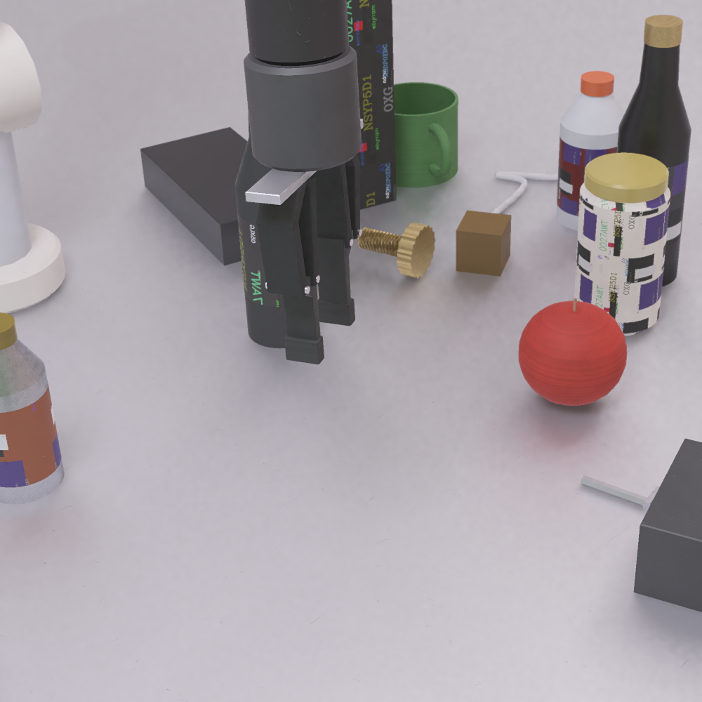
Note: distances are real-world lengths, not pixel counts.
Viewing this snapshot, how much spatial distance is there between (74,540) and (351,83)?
382mm

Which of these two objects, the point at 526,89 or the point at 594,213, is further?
the point at 526,89

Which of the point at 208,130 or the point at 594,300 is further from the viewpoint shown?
the point at 208,130

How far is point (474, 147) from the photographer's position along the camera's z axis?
4.908ft

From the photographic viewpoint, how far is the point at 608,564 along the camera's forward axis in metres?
0.930

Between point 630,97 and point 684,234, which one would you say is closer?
point 684,234

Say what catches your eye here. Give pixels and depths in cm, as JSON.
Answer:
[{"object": "bolt", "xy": [403, 247], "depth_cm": 123.7}, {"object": "hex key", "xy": [619, 492], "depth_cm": 98.4}]

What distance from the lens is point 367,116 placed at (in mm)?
1334

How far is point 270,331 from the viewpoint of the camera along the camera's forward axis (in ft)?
3.818

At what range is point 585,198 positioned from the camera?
112.1 cm

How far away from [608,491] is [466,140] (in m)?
0.621

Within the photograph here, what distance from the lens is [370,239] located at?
1.269 meters

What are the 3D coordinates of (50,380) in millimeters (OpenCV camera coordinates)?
(-244, 24, 1142)

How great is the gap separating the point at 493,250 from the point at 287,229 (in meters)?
0.477

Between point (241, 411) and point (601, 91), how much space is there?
453 mm

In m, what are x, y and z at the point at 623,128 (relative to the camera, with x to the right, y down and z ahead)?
(0.227, -0.186, 1.177)

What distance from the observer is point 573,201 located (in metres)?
1.316

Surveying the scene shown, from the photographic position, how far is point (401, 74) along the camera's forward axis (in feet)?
5.520
